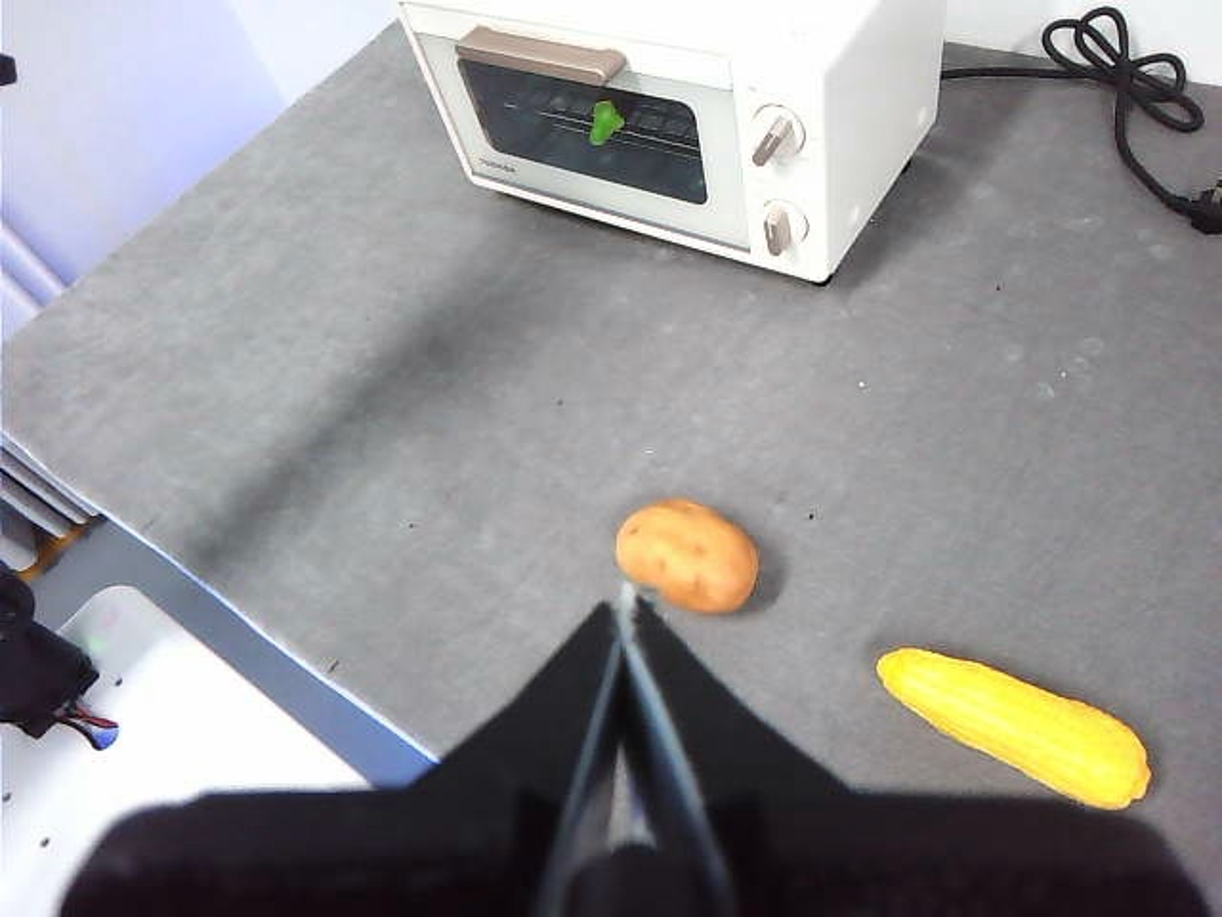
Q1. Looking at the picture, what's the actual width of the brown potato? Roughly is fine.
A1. In reality, the brown potato is 0.06 m wide.

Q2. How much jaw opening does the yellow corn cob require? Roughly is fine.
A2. The physical width of the yellow corn cob comes out to 0.04 m.

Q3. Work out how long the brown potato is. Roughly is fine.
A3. End to end, the brown potato spans about 0.09 m.

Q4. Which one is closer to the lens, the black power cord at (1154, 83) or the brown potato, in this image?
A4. Between the brown potato and the black power cord at (1154, 83), the nearer to the camera turns out to be the brown potato.

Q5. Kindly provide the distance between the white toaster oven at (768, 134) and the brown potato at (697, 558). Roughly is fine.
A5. The estimated distance from the brown potato at (697, 558) to the white toaster oven at (768, 134) is 0.27 m.

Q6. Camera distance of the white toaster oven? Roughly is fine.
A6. Along the camera's viewing axis, the white toaster oven is 0.54 m out.

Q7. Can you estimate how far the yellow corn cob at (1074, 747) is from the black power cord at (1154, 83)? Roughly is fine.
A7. Between the black power cord at (1154, 83) and the yellow corn cob at (1074, 747), the distance is 0.58 m.

